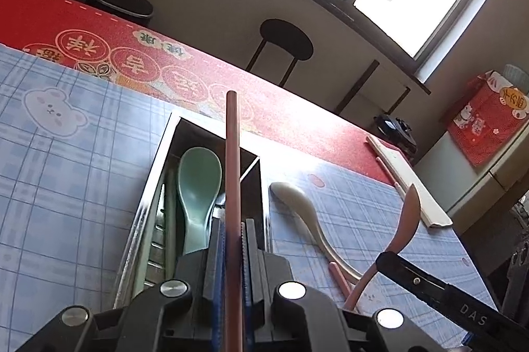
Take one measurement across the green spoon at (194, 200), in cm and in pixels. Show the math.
True size ≈ 3.0 cm
Opposite edges: (178, 200), (216, 200)
Apparent size = 216 - 178 = 38 px
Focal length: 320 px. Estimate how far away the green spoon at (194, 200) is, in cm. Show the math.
Distance = focal length · true size / apparent size = 320 · 3.0 / 38 = 25.3 cm
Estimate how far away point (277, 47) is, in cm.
129.9
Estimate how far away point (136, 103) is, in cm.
32.4
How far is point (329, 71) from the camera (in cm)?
147.8
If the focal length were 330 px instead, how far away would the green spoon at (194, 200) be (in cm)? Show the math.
Distance = focal length · true size / apparent size = 330 · 3.0 / 38 = 26.1 cm
